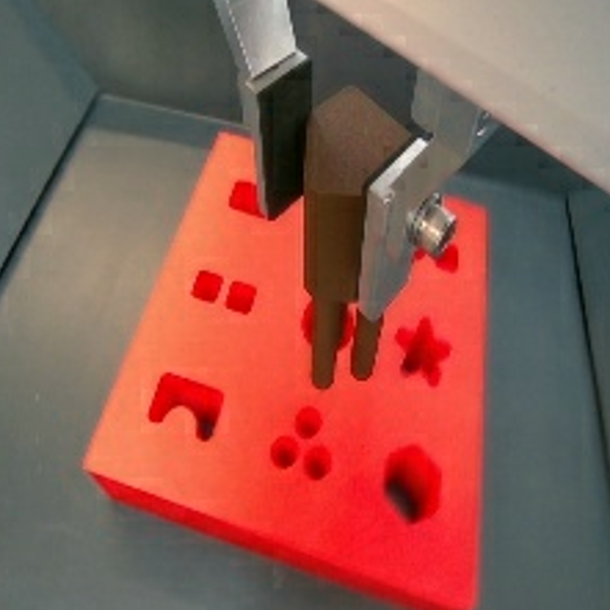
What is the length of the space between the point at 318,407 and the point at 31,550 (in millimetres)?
196

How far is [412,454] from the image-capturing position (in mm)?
268

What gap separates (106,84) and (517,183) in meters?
0.428

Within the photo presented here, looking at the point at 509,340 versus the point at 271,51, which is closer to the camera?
the point at 271,51

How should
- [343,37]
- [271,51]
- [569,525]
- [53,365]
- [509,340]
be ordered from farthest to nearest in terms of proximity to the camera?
1. [343,37]
2. [509,340]
3. [53,365]
4. [569,525]
5. [271,51]

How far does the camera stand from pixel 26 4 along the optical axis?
41.5 cm

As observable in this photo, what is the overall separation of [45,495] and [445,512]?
259 millimetres

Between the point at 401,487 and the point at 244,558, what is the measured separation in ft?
0.367

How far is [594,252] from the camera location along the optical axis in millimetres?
386

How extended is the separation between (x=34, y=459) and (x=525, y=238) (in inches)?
17.05

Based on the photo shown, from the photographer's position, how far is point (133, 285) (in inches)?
14.15

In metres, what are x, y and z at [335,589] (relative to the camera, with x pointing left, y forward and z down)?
(-0.020, 0.272, 0.138)

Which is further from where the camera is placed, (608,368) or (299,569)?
(608,368)

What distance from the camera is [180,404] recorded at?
0.961ft

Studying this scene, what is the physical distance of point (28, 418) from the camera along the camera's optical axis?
307mm

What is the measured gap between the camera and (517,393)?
0.339 m

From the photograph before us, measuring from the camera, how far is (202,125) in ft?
1.463

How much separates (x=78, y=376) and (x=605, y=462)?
40.1cm

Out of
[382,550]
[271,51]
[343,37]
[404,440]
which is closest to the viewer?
[271,51]

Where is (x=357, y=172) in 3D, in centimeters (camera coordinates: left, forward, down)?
(-1.6, 13.1, -3.0)

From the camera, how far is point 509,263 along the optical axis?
39.5 cm

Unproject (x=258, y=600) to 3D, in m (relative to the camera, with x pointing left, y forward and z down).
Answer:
(0.030, 0.267, 0.140)

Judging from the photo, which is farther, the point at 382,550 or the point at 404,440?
the point at 404,440
